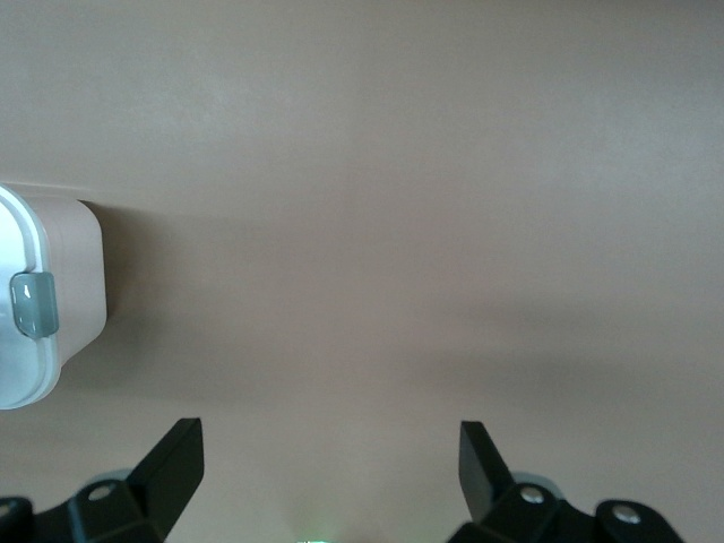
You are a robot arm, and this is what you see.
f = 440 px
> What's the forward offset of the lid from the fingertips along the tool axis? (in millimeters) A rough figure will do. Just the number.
252
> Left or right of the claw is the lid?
left
